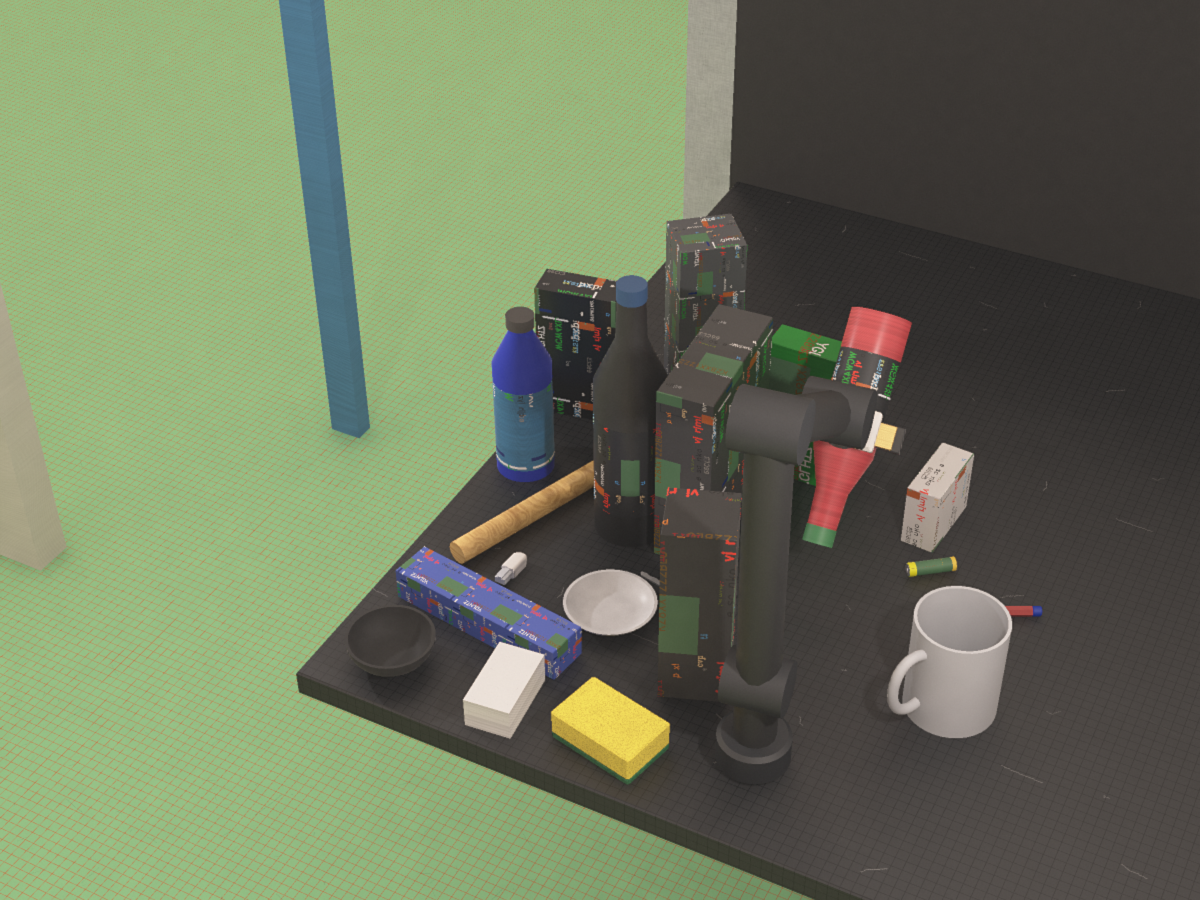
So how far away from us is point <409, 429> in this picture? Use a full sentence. Point <409, 429> appears at a camera distance of 3.43m.
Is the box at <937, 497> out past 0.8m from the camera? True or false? true
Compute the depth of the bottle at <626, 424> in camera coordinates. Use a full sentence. In this image, the depth of the bottle at <626, 424> is roughly 1.82m.
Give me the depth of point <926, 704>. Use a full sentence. The z-distance from the camera to point <926, 704> is 1.70m.
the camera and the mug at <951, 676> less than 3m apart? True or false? true
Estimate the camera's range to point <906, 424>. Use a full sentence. From the viewpoint of this photo, point <906, 424> is 2.08m away.
